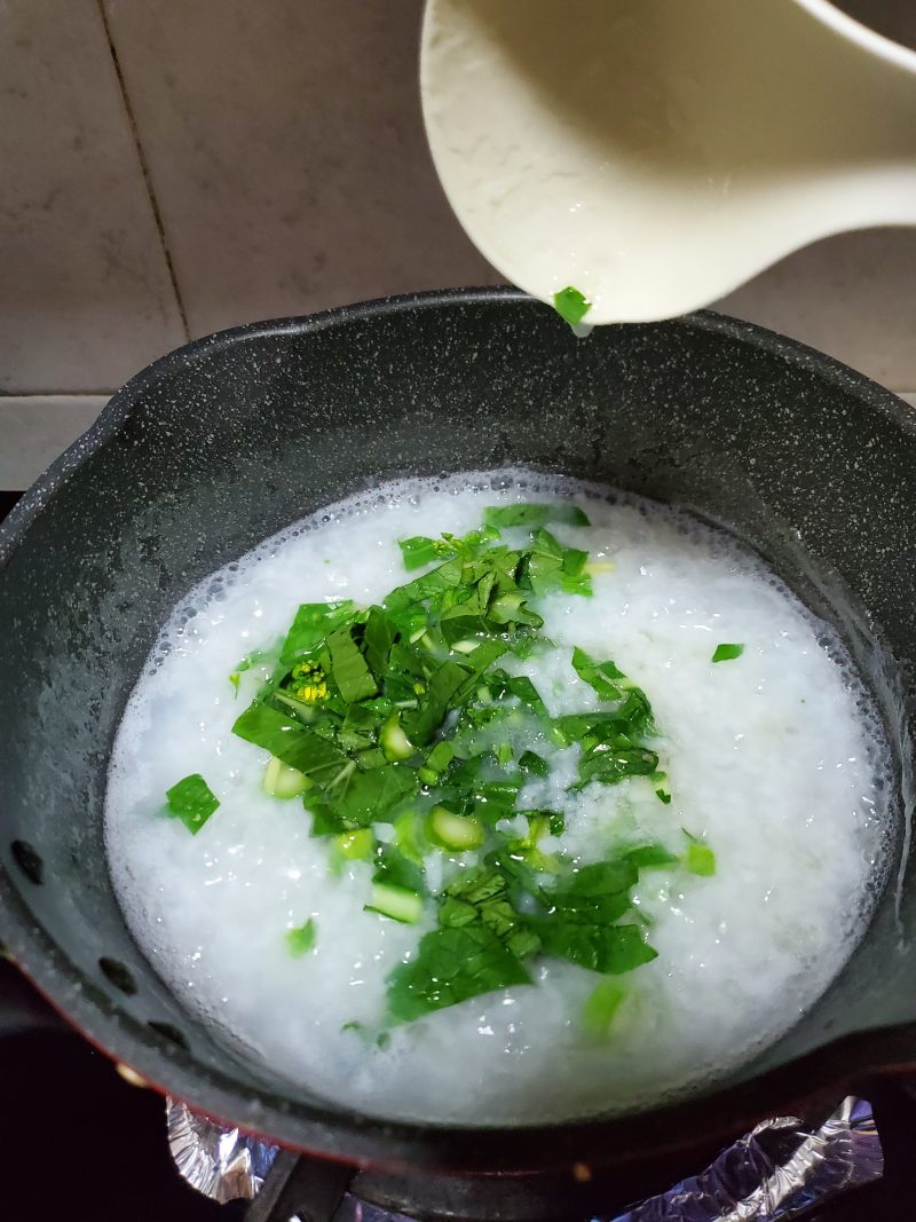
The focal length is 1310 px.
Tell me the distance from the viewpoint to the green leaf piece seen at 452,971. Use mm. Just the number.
300

